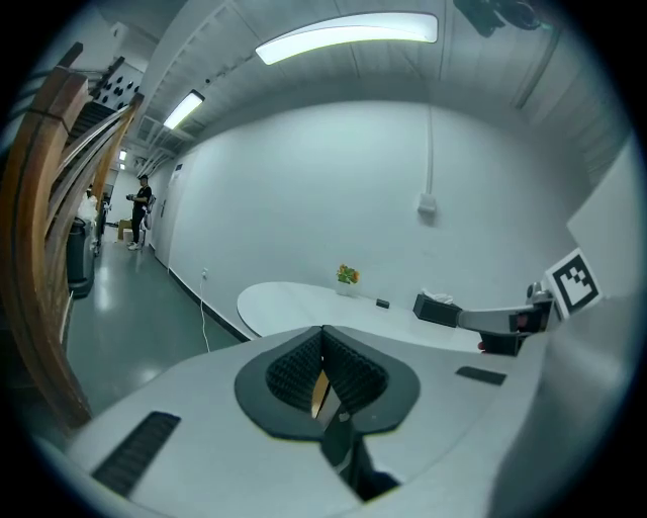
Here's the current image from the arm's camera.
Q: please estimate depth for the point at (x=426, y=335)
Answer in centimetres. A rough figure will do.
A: 44 centimetres.
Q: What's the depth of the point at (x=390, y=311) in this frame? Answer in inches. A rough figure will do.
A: 26 inches.
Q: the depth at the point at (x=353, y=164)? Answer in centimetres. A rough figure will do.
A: 88 centimetres.
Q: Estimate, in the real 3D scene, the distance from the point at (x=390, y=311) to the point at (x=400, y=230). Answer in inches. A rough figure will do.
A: 17 inches.
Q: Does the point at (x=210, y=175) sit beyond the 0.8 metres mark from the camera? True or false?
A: True.
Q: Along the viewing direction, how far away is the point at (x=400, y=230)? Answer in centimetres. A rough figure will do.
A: 77 centimetres.
